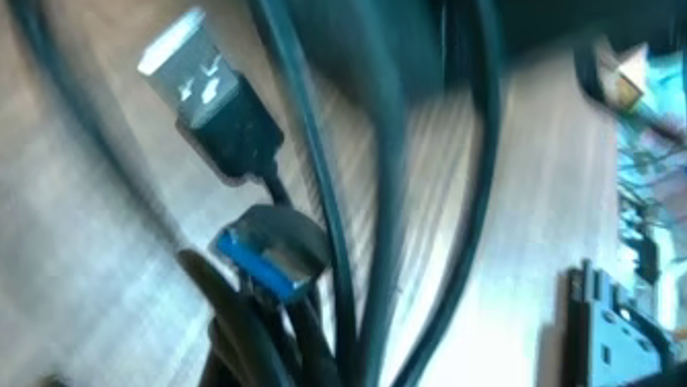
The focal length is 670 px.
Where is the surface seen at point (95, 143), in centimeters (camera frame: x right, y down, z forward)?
(-12.3, -2.5, 33.3)

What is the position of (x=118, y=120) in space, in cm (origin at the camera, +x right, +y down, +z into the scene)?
(-11.7, -3.7, 34.9)

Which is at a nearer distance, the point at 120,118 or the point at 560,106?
the point at 120,118

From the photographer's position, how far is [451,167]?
19.66 inches

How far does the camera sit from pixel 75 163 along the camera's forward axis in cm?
32.0

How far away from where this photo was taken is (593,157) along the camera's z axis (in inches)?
25.58

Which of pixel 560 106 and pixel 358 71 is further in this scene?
pixel 560 106

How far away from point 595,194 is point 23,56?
47.9cm

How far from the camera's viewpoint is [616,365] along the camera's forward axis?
43.3 cm

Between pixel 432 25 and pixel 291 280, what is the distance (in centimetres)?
6.1

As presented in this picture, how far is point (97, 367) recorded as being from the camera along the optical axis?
0.270 meters

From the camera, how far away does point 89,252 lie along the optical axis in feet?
0.978

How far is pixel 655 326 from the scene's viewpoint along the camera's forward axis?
0.487 metres

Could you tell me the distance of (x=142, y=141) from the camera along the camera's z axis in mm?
351

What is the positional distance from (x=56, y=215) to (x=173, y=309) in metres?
0.068

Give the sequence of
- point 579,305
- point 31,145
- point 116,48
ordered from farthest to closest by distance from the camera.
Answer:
point 579,305 → point 116,48 → point 31,145

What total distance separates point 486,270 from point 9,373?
306mm

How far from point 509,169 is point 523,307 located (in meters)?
0.132

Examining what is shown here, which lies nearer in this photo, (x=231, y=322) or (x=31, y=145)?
(x=231, y=322)

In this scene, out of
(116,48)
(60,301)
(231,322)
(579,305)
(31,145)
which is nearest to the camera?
(231,322)

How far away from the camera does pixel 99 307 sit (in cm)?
28.6

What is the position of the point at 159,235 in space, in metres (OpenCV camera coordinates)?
(-0.090, 0.021, 0.323)

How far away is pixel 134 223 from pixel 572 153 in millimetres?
441
